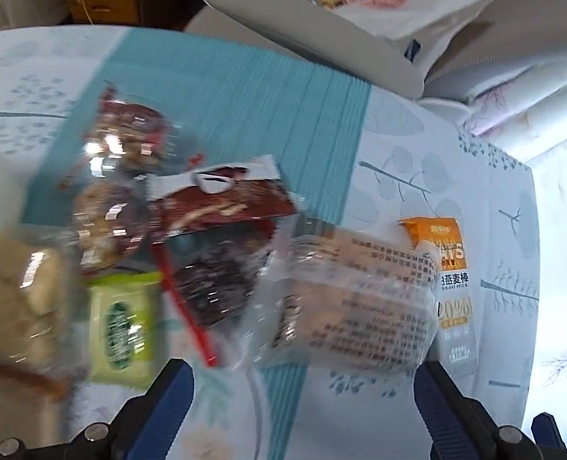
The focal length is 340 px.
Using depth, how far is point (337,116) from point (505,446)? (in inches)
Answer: They're about 9.9 inches apart.
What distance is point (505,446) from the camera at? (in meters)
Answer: Approximately 0.054 meters.
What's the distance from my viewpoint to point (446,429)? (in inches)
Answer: Around 2.8 inches.
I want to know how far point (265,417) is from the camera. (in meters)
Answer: Around 0.185 meters.
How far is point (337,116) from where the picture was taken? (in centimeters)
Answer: Its depth is about 26.0 centimeters.
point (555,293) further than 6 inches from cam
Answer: yes
